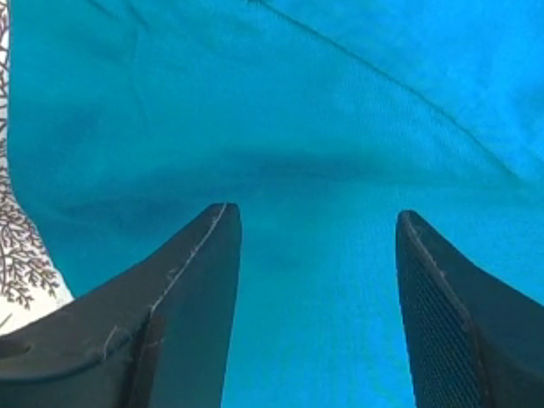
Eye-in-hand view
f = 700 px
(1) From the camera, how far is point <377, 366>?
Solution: 20.7 cm
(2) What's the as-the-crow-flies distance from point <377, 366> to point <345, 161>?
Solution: 7.6 cm
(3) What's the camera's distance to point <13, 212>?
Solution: 17.8 cm
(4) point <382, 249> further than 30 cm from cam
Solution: no
